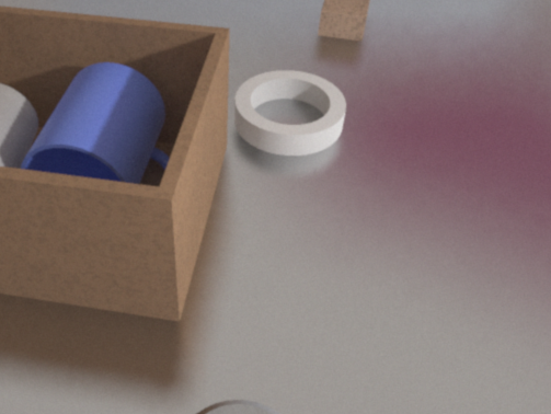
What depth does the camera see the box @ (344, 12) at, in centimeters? Approximately 71 centimeters
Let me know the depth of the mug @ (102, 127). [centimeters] Approximately 44 centimeters
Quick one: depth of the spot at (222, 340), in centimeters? Approximately 42 centimeters
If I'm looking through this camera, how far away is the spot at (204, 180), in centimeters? Approximately 46 centimeters
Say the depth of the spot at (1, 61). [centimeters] Approximately 52 centimeters
